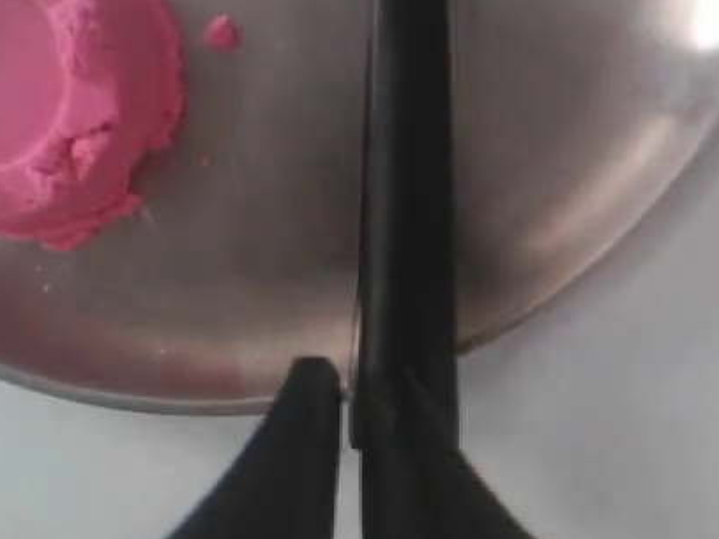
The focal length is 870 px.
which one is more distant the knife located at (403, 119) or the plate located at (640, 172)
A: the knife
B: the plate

B

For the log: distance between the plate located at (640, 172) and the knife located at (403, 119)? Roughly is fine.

6 centimetres

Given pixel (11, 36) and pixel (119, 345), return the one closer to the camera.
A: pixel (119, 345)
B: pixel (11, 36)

B

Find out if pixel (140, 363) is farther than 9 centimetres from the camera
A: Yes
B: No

A

